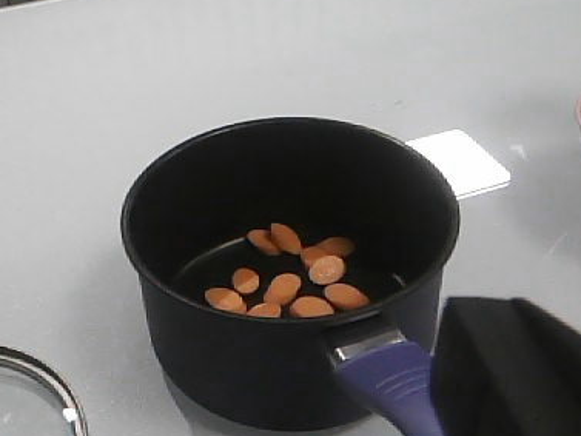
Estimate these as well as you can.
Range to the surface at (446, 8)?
781mm.
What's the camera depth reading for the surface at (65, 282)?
469mm.
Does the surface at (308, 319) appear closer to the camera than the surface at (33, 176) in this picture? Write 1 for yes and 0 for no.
1
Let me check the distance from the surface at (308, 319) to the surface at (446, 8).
547mm.
